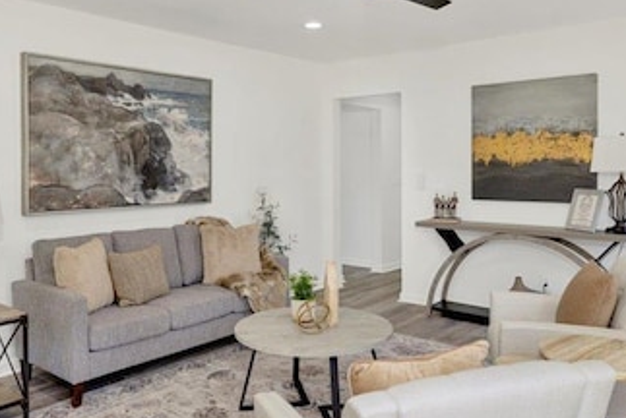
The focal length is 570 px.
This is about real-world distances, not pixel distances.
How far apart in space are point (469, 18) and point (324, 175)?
7.98 ft

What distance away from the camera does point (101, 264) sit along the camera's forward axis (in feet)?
12.0

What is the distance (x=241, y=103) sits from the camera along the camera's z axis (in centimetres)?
519

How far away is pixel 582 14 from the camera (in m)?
4.15

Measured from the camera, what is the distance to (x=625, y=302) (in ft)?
9.45

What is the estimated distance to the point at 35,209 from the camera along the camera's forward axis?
372 cm

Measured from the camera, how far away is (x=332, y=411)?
9.50 feet

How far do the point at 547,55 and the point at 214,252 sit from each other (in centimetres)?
312

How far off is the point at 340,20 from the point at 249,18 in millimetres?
688

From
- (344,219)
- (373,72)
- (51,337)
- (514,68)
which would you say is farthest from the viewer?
(344,219)

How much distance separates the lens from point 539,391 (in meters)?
1.43

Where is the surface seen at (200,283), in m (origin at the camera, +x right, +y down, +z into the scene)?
(-0.86, 0.56, 4.36)

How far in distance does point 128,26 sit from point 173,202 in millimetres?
1412

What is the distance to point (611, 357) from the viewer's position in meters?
2.23

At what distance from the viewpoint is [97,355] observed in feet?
10.7

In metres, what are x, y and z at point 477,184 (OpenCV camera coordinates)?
(1.46, -0.23, 5.08)

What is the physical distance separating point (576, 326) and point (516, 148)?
227cm

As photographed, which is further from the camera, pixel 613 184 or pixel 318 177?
pixel 318 177

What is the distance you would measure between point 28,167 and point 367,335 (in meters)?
2.43

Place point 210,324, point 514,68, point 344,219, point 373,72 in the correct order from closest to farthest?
point 210,324
point 514,68
point 373,72
point 344,219

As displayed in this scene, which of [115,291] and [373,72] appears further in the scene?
[373,72]

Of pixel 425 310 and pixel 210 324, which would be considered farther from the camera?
pixel 425 310

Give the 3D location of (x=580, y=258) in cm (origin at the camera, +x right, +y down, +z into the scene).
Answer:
(203, 36, 441)
